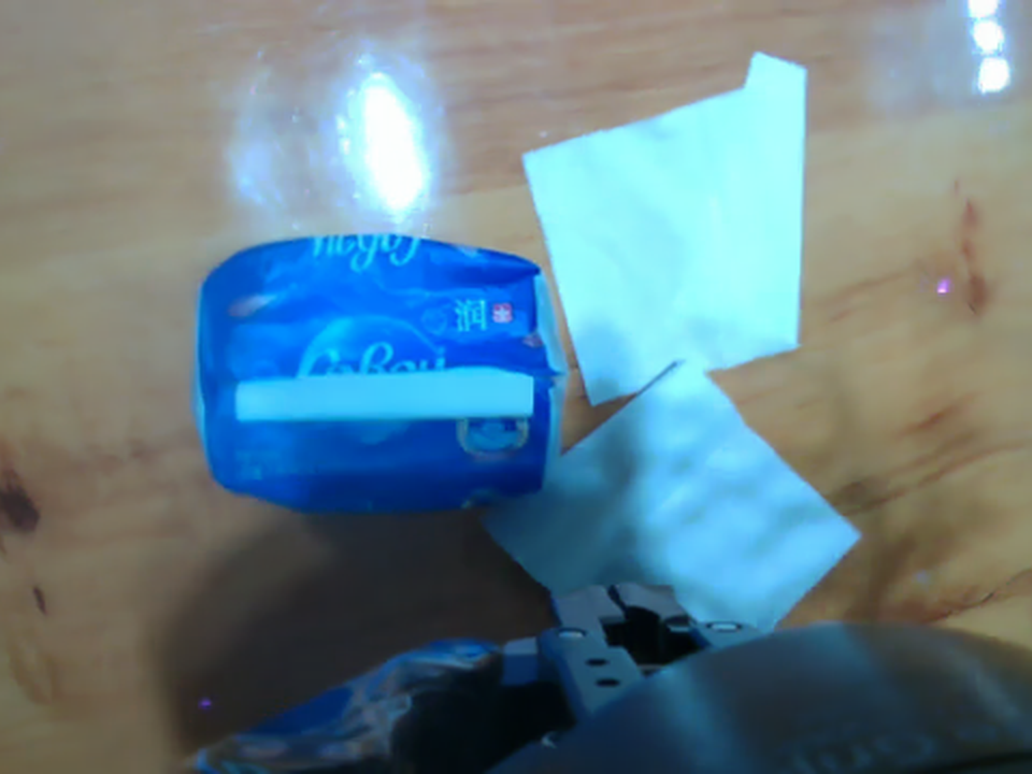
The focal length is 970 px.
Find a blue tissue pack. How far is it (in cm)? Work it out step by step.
Pixel: (370, 304)
Opposite edges: (198, 374), (562, 374)
Apparent size = 562 - 198 = 364 px
Physical size ≈ 14.4 cm
Distance = focal length · physical size / apparent size = 970 · 14.4 / 364 = 38.4 cm
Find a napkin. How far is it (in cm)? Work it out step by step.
Pixel: (667, 194)
Opposite edges: (663, 114), (733, 365)
Apparent size = √((733 - 663)² + (365 - 114)²) = 261 px
Physical size ≈ 11.6 cm
Distance = focal length · physical size / apparent size = 970 · 11.6 / 261 = 43.1 cm
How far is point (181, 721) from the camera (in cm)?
44.1
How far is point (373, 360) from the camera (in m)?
0.388
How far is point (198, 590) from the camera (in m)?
0.434
